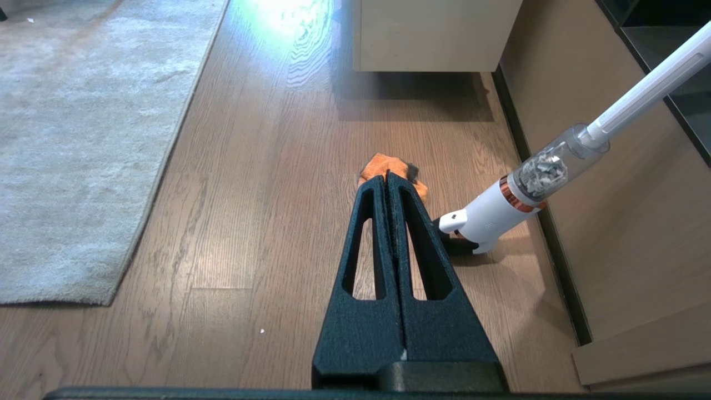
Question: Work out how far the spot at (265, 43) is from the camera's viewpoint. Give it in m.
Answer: 1.206 m

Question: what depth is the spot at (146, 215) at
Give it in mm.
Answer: 823 mm

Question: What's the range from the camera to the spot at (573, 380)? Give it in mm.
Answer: 635 mm

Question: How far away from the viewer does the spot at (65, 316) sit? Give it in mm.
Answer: 702 mm

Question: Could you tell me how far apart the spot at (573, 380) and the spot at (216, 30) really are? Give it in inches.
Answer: 55.5 in

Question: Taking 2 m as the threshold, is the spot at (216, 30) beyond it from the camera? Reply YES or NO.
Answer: NO

